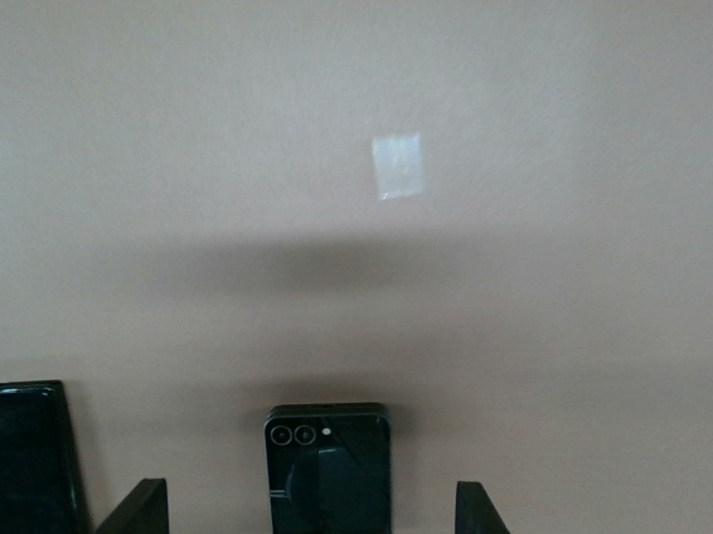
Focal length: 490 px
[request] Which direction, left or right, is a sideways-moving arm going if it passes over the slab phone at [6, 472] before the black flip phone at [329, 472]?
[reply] right
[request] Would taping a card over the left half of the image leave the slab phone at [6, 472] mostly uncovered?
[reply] no
